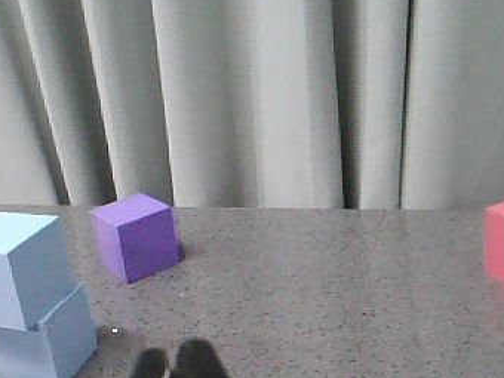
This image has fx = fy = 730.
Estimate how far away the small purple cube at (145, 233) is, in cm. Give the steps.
Real size ≈ 7.6 cm
Endpoints: (99, 249), (173, 224)
Size in the image = √((173 − 99)² + (249 − 224)²) = 78 px
Depth = focal length × real size / size in the image = 730 × 7.6 / 78 = 71.1 cm
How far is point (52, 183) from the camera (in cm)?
92.6
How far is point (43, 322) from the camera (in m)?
0.518
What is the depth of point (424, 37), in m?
0.676
